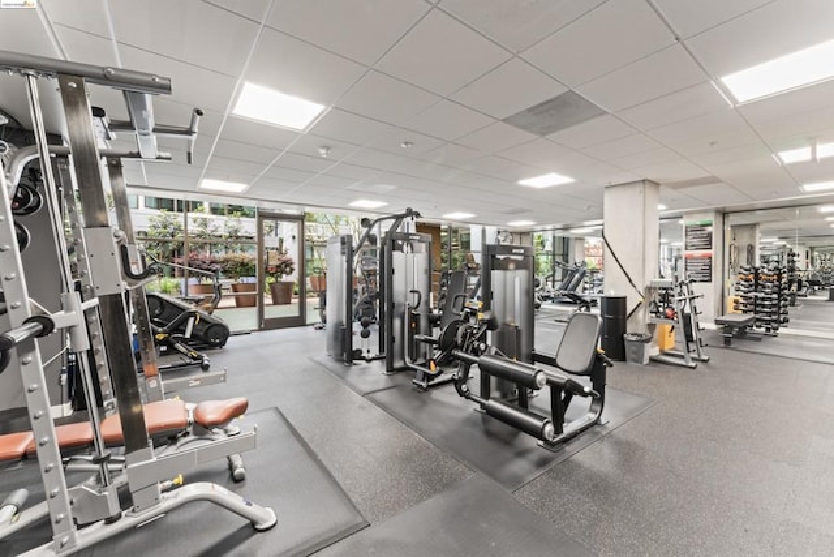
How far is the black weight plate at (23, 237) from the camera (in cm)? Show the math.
Opposite edges: (16, 222), (21, 252)
Real size: about 17.9 cm
Size in pixels = sqrt((21 - 16)^2 + (252 - 222)^2) = 30 px
Focal length: about 350 px
Distance from the camera = focal length * real size / size in pixels = 350 * 17.9 / 30 = 208.8 cm
